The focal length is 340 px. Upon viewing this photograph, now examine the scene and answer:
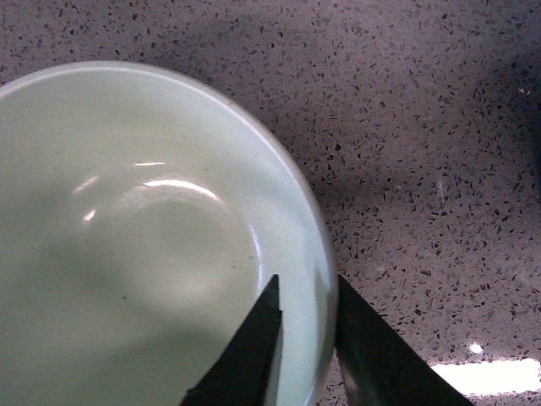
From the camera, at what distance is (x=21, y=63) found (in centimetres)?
14.5

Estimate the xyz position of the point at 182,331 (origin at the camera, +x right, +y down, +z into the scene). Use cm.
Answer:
(-3.6, 5.1, 13.8)

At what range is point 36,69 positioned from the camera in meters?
0.144

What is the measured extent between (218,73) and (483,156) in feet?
0.373

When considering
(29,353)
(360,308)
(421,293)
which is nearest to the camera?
(360,308)

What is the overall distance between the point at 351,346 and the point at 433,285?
3.11 inches

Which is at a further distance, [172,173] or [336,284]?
[172,173]

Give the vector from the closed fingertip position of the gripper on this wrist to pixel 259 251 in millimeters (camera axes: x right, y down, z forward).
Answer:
(-13, -5, 33)

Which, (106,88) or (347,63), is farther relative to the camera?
(347,63)

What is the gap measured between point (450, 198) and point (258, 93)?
90 millimetres

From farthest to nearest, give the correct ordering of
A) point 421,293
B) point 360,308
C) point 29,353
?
point 421,293
point 29,353
point 360,308

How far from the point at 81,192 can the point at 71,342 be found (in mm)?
58

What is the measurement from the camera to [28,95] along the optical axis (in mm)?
90

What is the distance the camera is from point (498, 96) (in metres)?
0.134

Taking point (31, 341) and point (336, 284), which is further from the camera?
point (31, 341)

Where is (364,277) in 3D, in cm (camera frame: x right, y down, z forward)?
(3.9, 2.9, 14.0)

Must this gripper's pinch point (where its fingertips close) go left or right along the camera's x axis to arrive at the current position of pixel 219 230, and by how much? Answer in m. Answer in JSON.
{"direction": "left", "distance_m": 0.028}

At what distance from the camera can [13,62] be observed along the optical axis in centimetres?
14.5

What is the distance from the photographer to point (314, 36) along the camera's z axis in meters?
0.137

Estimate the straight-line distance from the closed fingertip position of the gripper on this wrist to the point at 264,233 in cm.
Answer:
3.2

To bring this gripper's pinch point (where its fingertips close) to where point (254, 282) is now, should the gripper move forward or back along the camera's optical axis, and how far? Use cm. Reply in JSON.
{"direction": "forward", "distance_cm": 3.5}

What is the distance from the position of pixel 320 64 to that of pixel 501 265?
4.35 inches

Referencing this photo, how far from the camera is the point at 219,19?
13.9 centimetres

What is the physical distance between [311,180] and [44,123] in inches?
3.74

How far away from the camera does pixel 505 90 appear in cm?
13.3

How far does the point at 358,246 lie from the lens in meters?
0.140

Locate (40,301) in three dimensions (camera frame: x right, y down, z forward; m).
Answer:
(-0.087, 0.035, 0.125)
